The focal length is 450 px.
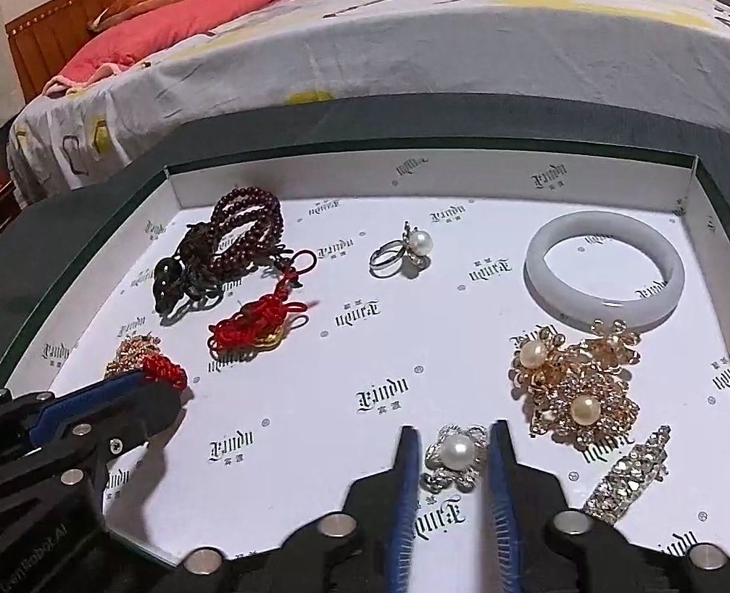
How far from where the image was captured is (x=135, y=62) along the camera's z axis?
3.073 feet

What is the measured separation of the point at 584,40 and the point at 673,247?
27.9 centimetres

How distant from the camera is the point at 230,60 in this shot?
548 millimetres

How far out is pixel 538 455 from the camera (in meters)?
0.12

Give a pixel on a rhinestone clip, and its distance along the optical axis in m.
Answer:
[631, 475], 0.107 m

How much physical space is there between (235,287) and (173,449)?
8.8 centimetres

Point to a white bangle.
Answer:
[605, 226]

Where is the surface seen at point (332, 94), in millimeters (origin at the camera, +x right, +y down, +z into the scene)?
(-47, -236, 486)

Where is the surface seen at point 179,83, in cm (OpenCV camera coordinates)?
(-30.9, -33.5, 60.7)

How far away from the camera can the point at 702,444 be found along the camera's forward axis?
0.347ft

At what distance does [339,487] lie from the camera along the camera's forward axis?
0.13 metres

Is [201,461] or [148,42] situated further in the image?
[148,42]

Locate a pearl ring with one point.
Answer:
(402, 254)

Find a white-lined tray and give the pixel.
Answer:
[319, 424]

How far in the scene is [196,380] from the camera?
178 mm

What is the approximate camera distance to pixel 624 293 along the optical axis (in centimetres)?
15.9

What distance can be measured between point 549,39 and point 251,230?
13.02 inches

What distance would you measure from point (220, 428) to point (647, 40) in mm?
442

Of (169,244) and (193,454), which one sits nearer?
(193,454)

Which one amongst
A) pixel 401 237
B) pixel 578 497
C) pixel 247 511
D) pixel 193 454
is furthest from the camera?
pixel 401 237

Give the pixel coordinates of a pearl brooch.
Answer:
[454, 457]

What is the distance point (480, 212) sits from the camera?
216 mm
